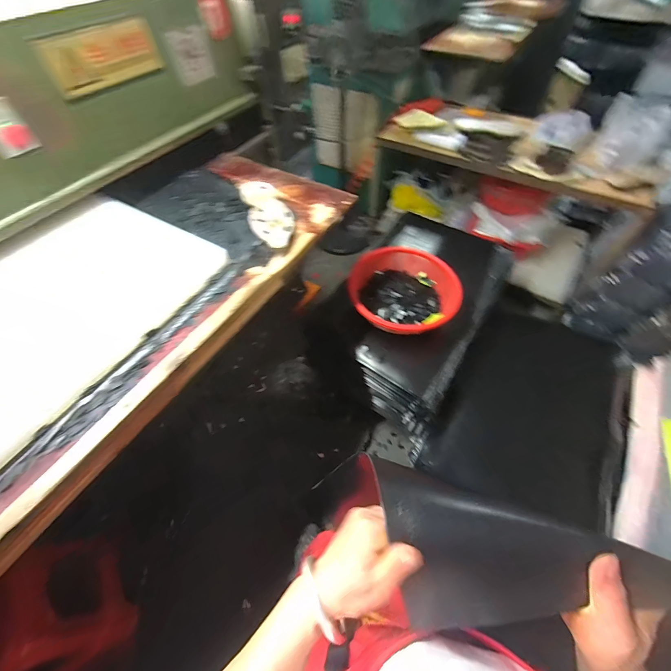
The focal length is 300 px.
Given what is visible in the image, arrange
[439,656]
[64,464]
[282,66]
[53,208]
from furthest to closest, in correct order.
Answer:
[282,66]
[53,208]
[64,464]
[439,656]

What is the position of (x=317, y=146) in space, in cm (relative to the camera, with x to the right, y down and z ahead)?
(-10.4, -111.4, 175.9)

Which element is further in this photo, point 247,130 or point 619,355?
point 619,355

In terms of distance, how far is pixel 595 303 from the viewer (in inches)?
55.01

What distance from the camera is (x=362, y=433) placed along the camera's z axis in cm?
136.7

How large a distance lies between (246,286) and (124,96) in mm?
688

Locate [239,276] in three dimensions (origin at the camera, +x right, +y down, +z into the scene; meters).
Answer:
(-0.232, -0.144, 0.726)

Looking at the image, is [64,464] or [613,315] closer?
[64,464]

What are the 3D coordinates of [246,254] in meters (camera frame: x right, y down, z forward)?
(-0.220, -0.201, 0.738)

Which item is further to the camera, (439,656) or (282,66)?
(282,66)

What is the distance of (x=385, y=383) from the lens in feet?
3.582

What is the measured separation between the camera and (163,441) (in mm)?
1301

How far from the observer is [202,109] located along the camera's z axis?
0.961 meters

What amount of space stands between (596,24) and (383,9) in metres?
1.420

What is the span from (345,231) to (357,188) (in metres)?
0.284

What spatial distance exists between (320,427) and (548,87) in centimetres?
243.9

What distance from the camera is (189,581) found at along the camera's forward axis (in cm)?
118.9

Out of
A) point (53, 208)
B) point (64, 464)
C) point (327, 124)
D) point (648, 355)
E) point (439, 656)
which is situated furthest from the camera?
point (327, 124)

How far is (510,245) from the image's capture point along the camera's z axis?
58.89 inches

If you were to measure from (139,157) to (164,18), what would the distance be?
0.350 metres

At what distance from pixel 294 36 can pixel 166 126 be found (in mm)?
519

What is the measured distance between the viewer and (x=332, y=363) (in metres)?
1.402

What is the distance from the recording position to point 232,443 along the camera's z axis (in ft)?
4.653
